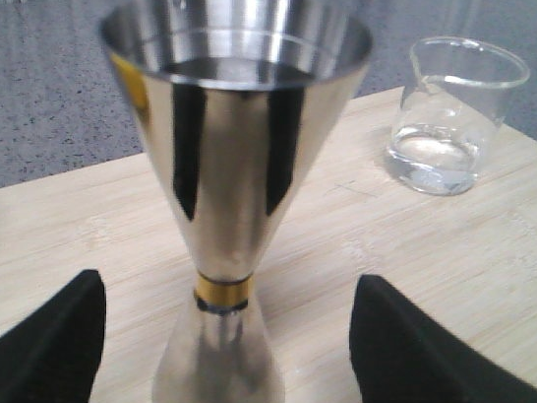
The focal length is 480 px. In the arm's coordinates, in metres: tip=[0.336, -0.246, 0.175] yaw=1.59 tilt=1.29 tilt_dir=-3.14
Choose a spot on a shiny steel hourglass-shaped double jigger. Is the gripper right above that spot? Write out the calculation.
Shiny steel hourglass-shaped double jigger: pixel (239, 74)
Where the gripper would land: (230, 305)
Offset right in the image ≈ -0.003 m
Offset up in the image ≈ 0.015 m
Image right, in the arm's axes = (cos(yaw), sin(yaw)) = (cos(1.59), sin(1.59)) = (-0.019, 1.000)
Image up, in the arm's axes = (-sin(yaw), cos(yaw)) = (-1.000, -0.019)
Move = offset right * image right + offset up * image up = -0.003 * (-0.019, 1.000) + 0.015 * (-1.000, -0.019) = (-0.015, -0.003) m
Target = tip + move = (0.336, -0.246) + (-0.015, -0.003) = (0.321, -0.249) m
Length of the move = sqrt((-0.015)^2 + (-0.003)^2) = 0.015 m
Lined up (within 0.02 m)? 0.015 < 0.02, so yes
